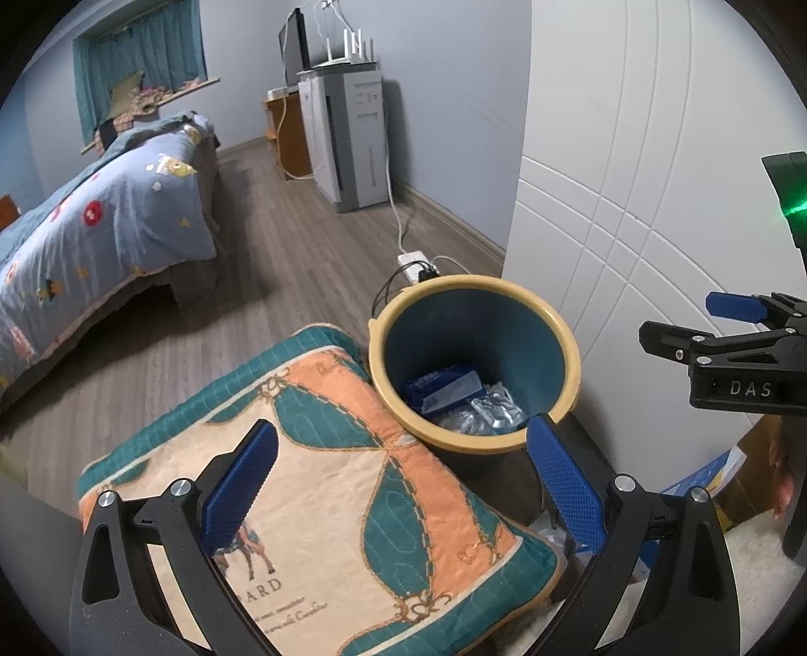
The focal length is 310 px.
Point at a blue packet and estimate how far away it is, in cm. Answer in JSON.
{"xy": [444, 390], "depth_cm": 51.1}
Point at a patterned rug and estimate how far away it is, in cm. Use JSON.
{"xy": [362, 547], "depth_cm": 23.8}
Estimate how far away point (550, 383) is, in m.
0.39
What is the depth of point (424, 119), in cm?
84.8
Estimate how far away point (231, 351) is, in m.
0.71
